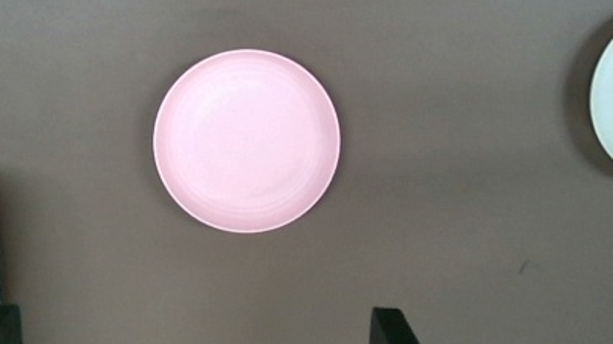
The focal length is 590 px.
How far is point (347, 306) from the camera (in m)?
0.681
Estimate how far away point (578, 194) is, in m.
0.657
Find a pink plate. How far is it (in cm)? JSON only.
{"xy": [245, 139], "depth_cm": 65.0}
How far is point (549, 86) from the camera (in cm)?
63.9
